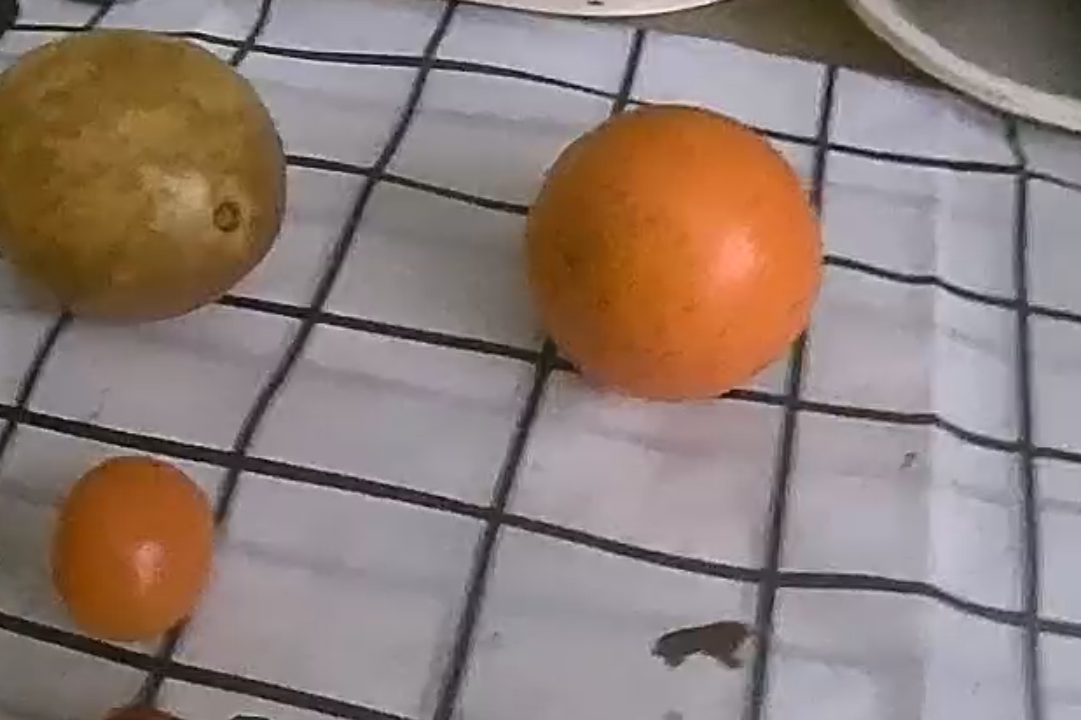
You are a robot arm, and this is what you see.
The small orange fruit near [671, 243] lies at roughly 0.211 m from the camera.
The real width of the small orange fruit near [671, 243] is roughly 0.051 m.
The yellow-brown round fruit near [128, 172] appears at a camera distance of 0.203 m.
The small orange fruit near [671, 243] and the yellow-brown round fruit near [128, 172] sit about 0.094 m from each other.
